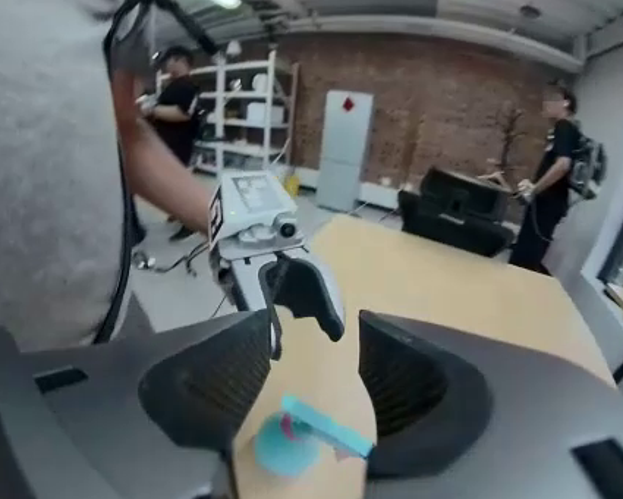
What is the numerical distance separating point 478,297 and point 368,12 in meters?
3.473

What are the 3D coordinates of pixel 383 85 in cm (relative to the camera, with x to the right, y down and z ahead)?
(95.1, -208.4, 230.4)

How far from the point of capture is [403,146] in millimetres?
2584

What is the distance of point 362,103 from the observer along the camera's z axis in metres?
2.054

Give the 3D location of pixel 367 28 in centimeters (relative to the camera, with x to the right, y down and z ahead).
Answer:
(70.5, -267.8, 186.5)

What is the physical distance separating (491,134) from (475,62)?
91.5cm

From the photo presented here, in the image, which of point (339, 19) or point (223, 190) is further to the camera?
point (339, 19)

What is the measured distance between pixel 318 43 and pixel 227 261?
3.591m

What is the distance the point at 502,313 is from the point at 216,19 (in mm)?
4332

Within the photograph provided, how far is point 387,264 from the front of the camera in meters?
0.624

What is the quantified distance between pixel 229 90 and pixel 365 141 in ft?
7.863

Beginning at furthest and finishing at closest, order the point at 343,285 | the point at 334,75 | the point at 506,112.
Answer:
the point at 334,75 → the point at 506,112 → the point at 343,285

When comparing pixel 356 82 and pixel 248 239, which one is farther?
pixel 356 82

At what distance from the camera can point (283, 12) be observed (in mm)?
1933

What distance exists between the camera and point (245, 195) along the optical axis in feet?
0.767

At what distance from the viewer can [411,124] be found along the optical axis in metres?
2.407

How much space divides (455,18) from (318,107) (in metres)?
2.176

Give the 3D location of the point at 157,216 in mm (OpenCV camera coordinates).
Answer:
(-1740, -314, 2205)

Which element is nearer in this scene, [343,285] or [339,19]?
[343,285]

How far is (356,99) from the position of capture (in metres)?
2.051

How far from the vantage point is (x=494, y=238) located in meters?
0.708

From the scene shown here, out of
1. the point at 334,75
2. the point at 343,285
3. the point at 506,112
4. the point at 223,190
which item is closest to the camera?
the point at 223,190

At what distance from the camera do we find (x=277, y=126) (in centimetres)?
287.8
